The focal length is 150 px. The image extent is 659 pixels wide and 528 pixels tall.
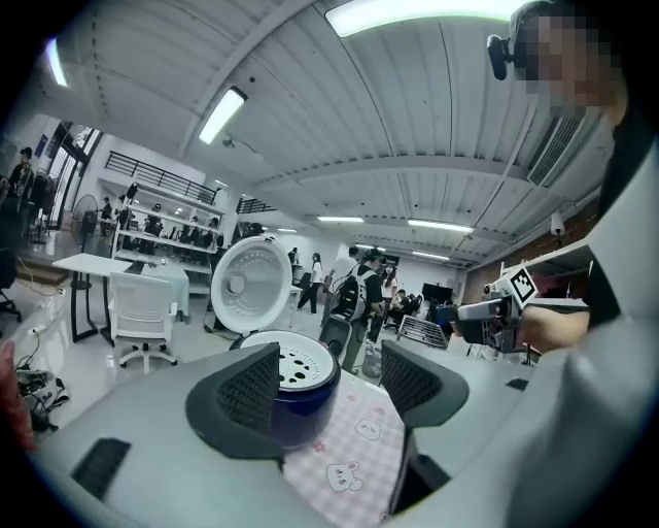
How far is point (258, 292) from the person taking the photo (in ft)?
1.40

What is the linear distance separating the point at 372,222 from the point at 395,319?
8.908 feet

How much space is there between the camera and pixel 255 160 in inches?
97.45

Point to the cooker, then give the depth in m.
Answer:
(298, 387), 0.243 m

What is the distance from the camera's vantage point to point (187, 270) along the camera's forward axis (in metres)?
2.52

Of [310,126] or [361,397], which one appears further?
[310,126]

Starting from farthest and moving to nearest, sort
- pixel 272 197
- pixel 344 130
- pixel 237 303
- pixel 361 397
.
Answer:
1. pixel 272 197
2. pixel 344 130
3. pixel 361 397
4. pixel 237 303

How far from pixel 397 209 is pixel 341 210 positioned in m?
1.47

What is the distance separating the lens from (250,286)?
398mm

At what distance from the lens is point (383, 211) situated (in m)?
3.49

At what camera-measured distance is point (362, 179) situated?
2.50 meters

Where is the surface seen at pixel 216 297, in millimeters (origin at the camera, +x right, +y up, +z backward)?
(-248, -66, -301)

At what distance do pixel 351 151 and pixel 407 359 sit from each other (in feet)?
8.28

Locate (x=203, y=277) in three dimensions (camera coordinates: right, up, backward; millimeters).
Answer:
(-2644, -218, -2789)

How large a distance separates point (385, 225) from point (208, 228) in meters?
3.97

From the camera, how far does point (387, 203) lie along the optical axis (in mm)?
3067

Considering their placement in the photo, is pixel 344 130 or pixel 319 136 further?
pixel 319 136

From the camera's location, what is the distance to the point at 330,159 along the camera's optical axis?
2186 mm
